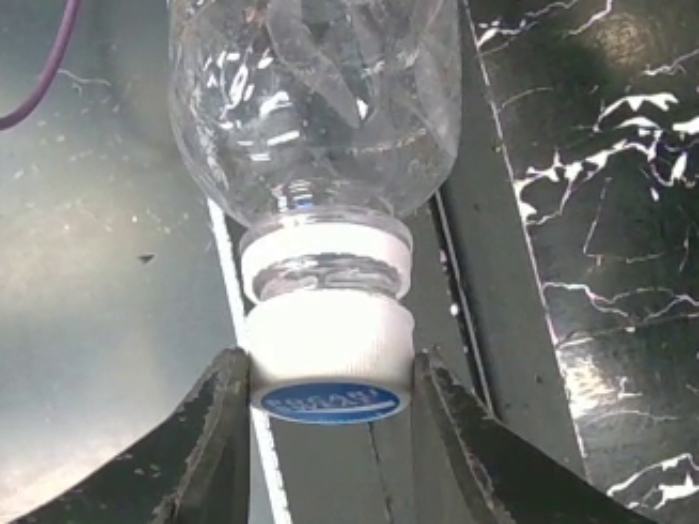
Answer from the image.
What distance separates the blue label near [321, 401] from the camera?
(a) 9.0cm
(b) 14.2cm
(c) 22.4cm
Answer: b
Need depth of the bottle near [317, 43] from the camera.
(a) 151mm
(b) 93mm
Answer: a
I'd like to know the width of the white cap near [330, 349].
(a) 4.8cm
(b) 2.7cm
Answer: b
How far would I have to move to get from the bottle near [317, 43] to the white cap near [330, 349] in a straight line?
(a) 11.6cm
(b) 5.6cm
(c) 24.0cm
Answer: b
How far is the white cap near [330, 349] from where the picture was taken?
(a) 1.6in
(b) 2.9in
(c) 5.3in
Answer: c
